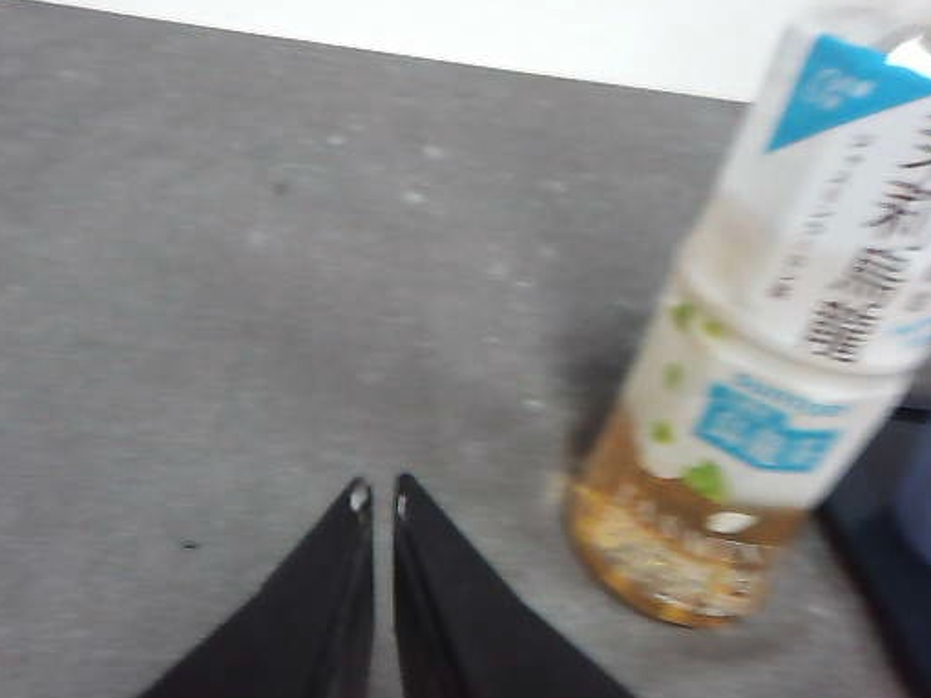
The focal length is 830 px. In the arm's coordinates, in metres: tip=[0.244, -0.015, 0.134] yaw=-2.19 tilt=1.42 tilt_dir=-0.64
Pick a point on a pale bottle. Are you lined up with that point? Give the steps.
Pale bottle: at (780, 318)
Going straight down, the gripper lands: below the image
Error right in the image: about 0.094 m
Error up in the image: about 0.077 m
Image right, in the arm's axes = (cos(yaw), sin(yaw)) = (cos(-2.19), sin(-2.19)) = (-0.580, -0.814)
Image up, in the arm's axes = (-sin(yaw), cos(yaw)) = (0.814, -0.580)
Move = error right * image right + error up * image up = 0.094 * (-0.580, -0.814) + 0.077 * (0.814, -0.580) = (0.008, -0.121) m
Target = tip + move = (0.244, -0.015) + (0.008, -0.121) = (0.252, -0.136) m
Distance to move = sqrt(0.008^2 + (-0.121)^2) = 0.121 m
Lined up (within 0.02 m)? 0.121 >= 0.02, so no
